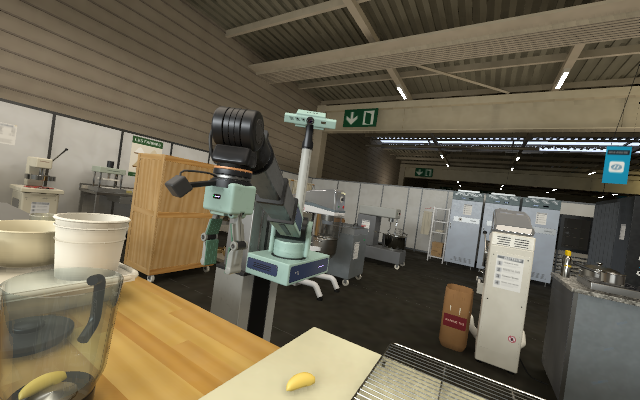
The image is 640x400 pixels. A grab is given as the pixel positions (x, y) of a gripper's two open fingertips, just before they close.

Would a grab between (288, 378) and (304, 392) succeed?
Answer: Yes

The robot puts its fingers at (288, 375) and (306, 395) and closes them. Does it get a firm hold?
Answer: Yes

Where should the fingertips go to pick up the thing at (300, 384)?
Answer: [[281, 391], [316, 377]]

